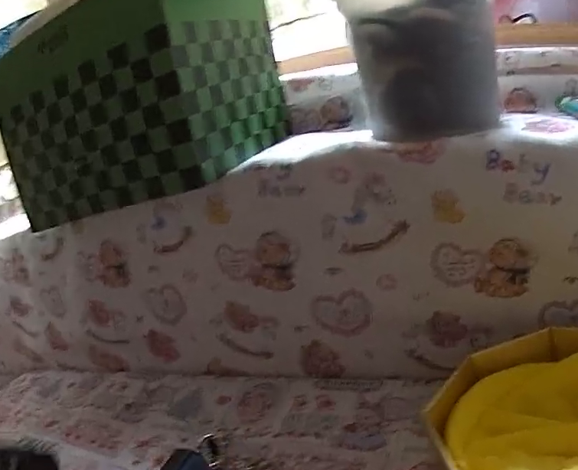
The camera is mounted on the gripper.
Question: Estimate how far from the lens the spot at pixel 267,255 is. Roughly is fine. Spell it out.
Answer: Two hundred seventy-four millimetres

Question: the spot at pixel 67,324 vs the spot at pixel 406,147, which is further away
Answer: The spot at pixel 67,324

Question: Distance of the spot at pixel 145,341 from the lens? Roughly is fine. Spell it out.
Answer: Three hundred forty-seven millimetres

Question: Give the depth of the spot at pixel 138,83 relative to the camera. Roughly is fine. Spell it out.
Answer: Two hundred thirty-eight millimetres

Question: Give me the direct distance from the spot at pixel 539,305 to the spot at pixel 447,300. Roughly is fine. Spell it out.
Answer: Fifty-one millimetres

